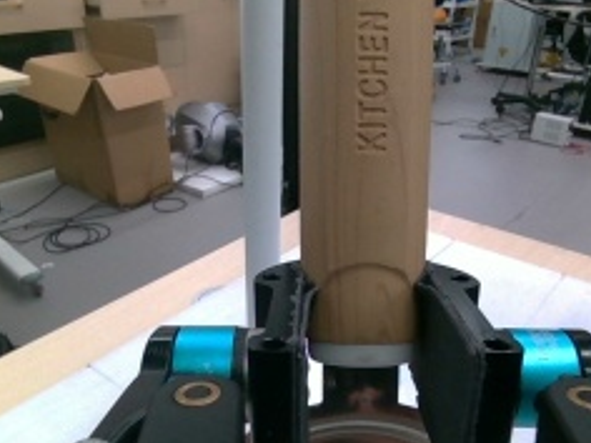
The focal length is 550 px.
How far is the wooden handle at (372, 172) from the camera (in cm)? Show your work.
True size ~ 2.1 cm
Endpoints: (301, 172), (426, 172)
Size in pixels = 426 - 301 = 125 px
Distance from the camera = focal length * true size / size in pixels = 550 * 2.1 / 125 = 9.2 cm
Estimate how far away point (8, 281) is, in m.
1.700
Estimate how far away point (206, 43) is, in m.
2.933
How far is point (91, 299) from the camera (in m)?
1.629
